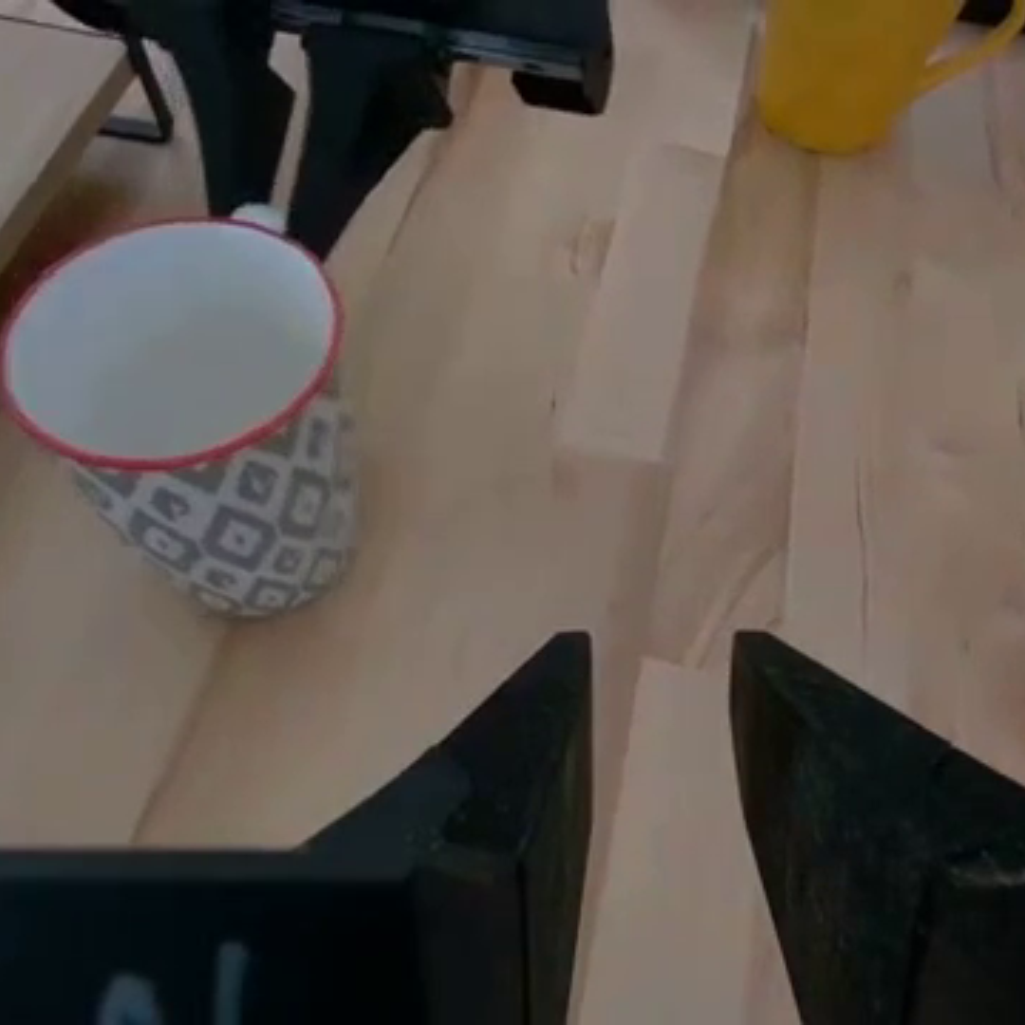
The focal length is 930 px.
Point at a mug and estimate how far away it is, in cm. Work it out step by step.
Pixel: (175, 331)
Opposite edges: (149, 227), (217, 611)
Apparent size = √((217 - 149)² + (611 - 227)²) = 390 px
Actual size ≈ 11.4 cm
Distance = focal length · actual size / apparent size = 930 · 11.4 / 390 = 27.2 cm
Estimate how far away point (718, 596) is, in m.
0.329
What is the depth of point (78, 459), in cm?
22.2
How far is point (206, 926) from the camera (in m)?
0.034
